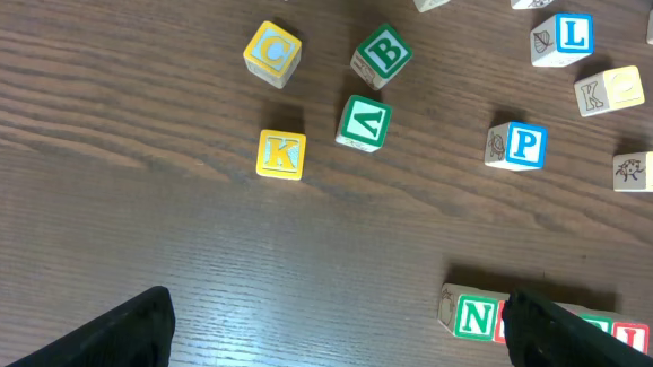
[request] How far away does point column 153, row 156 sit from the point where this was shot? A rough figure will do. Answer in a sentence.
[reply] The depth of point column 153, row 156 is 0.27 m.
[request] How far is point column 397, row 118 from where the picture was taken? A rough figure will do. Answer in a sentence.
[reply] The distance from the camera to point column 397, row 118 comes out to 0.28 m.
[request] depth of point column 381, row 57
A rough figure will do. Answer in a sentence.
[reply] By my estimate, point column 381, row 57 is 0.25 m from the camera.
[request] Please tell me the depth of point column 196, row 268 as seen from the camera. A rough figure will do. Answer in a sentence.
[reply] Measured from the camera, point column 196, row 268 is 0.27 m away.
[request] I need the actual distance from point column 381, row 57 to point column 153, row 156, not the on-screen one. A rough figure will do. Answer in a sentence.
[reply] The direct distance between point column 381, row 57 and point column 153, row 156 works out to 0.18 m.
